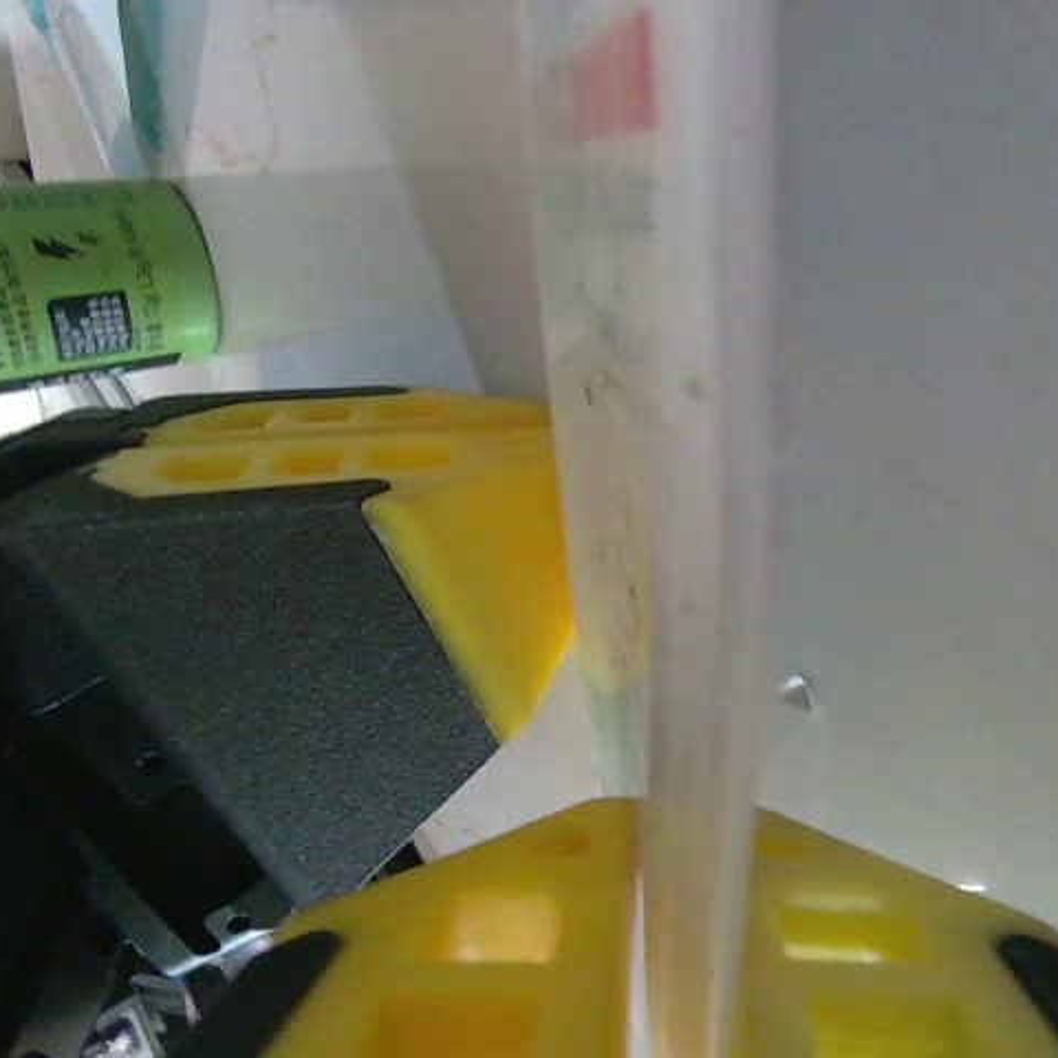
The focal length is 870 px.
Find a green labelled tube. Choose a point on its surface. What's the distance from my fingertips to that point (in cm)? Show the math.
Where the fingertips would meet: pixel (669, 839), depth ≈ 9.4 cm
Green labelled tube: pixel (80, 276), depth ≈ 20.6 cm
Forward = object depth - fingertip depth = 20.6 - 9.4 = 11.2 cm
Right of the fingertips ≈ -14.0 cm
Down from the fingertips ≈ -9.4 cm
Total distance = √(forward² + right² + down²) = √(11.2² + (-14.0)² + (-9.4)²) = 20.2 cm
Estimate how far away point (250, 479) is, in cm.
9.9
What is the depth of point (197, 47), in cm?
19.1
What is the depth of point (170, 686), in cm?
9.4
